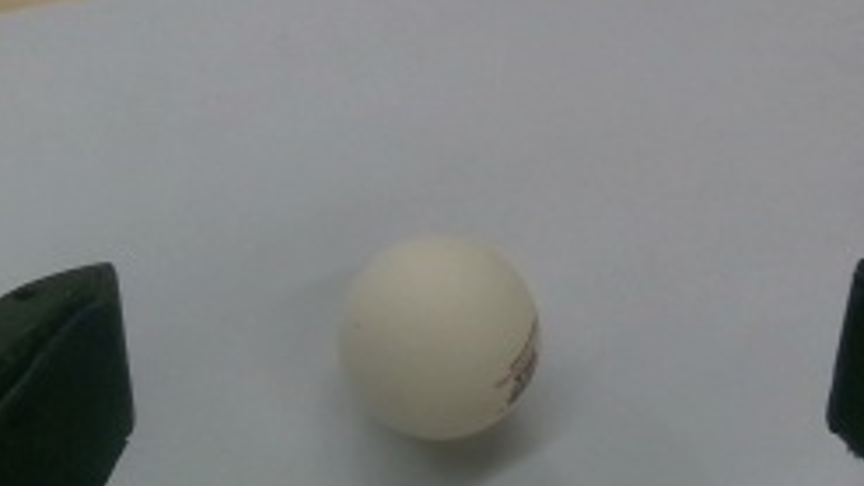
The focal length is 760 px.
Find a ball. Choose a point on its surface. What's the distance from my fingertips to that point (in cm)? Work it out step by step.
Where the fingertips would meet: at (467, 295), depth ≈ 11.4 cm
Ball: at (442, 340), depth ≈ 13.4 cm
Forward = object depth - fingertip depth = 13.4 - 11.4 = 2.0 cm
Right of the fingertips ≈ -0.3 cm
Down from the fingertips ≈ 0.9 cm
Distance = √(forward² + right² + down²) = √(2.0² + (-0.3)² + 0.9²) = 2.2 cm
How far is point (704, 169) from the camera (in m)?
0.218
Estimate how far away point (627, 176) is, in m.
0.214
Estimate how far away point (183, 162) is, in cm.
20.6
